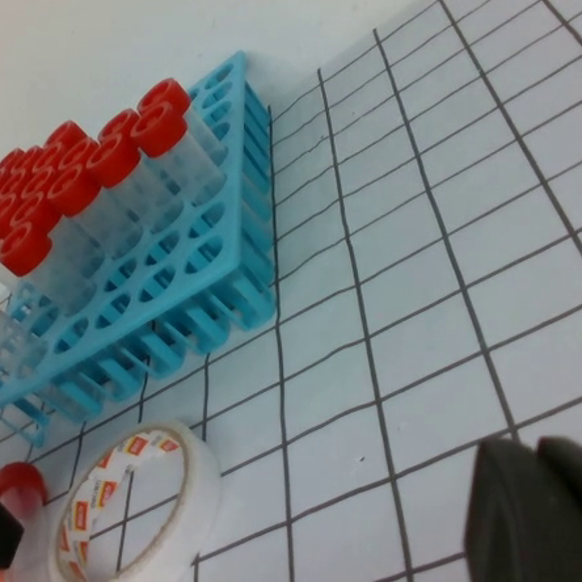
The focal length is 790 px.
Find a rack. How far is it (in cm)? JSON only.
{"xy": [188, 281], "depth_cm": 37.5}
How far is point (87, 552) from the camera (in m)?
0.359
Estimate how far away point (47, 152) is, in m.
0.494
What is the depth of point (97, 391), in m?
0.432
